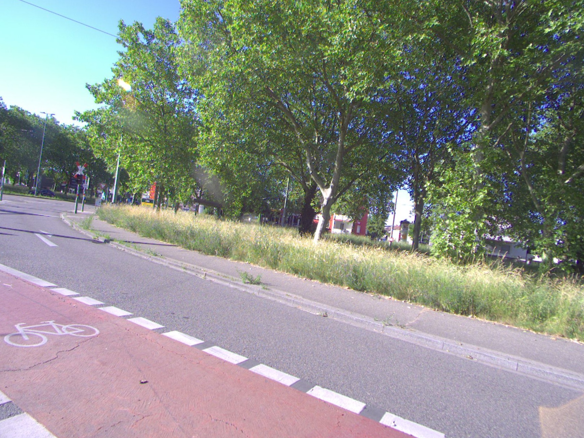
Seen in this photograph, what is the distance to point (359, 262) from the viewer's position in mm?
9672

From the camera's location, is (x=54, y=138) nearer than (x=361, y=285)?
No

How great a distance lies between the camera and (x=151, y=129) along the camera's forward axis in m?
27.2

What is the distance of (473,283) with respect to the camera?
25.7 feet

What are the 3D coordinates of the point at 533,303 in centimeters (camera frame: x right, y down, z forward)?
(520, 175, 771)

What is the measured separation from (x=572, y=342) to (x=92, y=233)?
17087mm

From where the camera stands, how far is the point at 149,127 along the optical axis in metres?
27.1

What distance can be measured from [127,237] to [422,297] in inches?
520

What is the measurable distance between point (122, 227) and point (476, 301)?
18.1 m

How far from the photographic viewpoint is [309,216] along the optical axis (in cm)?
3231

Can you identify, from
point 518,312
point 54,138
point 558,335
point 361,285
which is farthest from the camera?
point 54,138

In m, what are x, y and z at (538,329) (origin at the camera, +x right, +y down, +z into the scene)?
(4.80, 2.07, 6.95)

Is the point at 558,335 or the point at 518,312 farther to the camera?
the point at 518,312

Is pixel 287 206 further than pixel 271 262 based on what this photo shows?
Yes

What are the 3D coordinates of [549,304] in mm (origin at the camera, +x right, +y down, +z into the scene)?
(5387, 1729, 7479)

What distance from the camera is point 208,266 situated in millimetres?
10464

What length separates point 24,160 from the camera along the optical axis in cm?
7056

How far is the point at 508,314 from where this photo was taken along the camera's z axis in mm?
7439

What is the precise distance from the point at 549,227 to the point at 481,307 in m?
11.1

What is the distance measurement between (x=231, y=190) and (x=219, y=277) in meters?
25.5

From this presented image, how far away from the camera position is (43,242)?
1170cm

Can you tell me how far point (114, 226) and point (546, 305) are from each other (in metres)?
20.5

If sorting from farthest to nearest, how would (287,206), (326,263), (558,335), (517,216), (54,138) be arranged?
(54,138)
(287,206)
(517,216)
(326,263)
(558,335)
